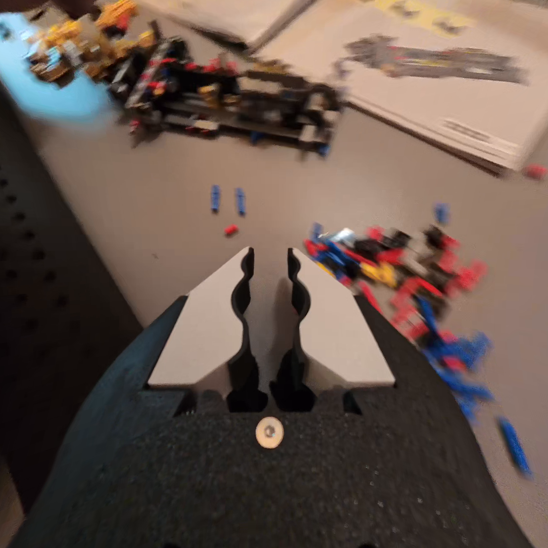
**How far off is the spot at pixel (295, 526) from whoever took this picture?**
Approximately 0.038 m

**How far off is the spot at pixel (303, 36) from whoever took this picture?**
Approximately 0.241 m

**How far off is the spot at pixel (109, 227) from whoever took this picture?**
Approximately 0.198 m

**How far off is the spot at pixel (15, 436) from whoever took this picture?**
Approximately 0.134 m

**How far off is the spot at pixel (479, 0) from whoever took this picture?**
Approximately 0.234 m

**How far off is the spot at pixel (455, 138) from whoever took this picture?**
Approximately 0.189 m

